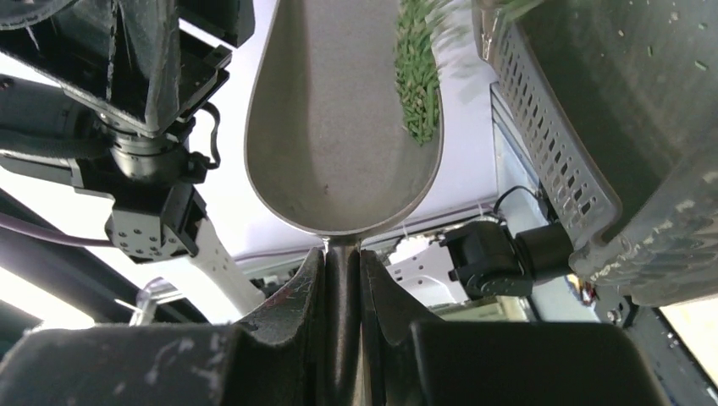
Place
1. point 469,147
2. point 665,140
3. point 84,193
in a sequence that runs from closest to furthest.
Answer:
1. point 665,140
2. point 84,193
3. point 469,147

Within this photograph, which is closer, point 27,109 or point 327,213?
point 327,213

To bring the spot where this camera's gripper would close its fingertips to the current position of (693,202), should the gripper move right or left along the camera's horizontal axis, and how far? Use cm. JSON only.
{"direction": "right", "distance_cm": 9.8}

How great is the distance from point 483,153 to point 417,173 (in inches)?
24.61

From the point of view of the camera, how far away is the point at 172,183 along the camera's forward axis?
297mm

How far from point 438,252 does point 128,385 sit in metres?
0.428

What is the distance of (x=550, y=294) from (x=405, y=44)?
600mm

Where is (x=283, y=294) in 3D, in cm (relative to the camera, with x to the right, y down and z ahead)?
(-2.0, 2.3, 9.5)

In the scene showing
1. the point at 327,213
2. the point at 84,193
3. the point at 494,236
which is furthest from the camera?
the point at 494,236

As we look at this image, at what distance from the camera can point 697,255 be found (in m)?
0.129

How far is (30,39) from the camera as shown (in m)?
0.169

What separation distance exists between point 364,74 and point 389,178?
0.170 ft

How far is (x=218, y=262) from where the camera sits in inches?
15.15

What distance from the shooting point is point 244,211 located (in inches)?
29.99

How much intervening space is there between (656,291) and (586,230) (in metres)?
0.043

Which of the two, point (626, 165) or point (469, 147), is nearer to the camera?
point (626, 165)

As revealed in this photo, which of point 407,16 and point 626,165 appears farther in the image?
point 626,165

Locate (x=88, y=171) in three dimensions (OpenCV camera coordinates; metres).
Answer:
(-0.209, -0.026, 0.280)

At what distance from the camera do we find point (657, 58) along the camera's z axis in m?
0.221

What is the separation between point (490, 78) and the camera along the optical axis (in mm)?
611

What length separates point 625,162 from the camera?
0.250 meters

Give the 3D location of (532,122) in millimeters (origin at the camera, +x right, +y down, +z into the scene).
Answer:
(124, -59, 260)

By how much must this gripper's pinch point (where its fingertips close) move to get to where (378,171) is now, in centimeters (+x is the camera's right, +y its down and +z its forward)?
(1.2, -3.5, 0.9)

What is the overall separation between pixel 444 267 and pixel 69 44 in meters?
0.376

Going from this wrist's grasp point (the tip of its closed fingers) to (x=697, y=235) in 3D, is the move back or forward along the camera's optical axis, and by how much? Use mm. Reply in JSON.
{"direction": "back", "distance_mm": 34}

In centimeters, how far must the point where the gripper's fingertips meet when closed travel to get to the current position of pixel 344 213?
1.7

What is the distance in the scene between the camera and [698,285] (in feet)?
0.504
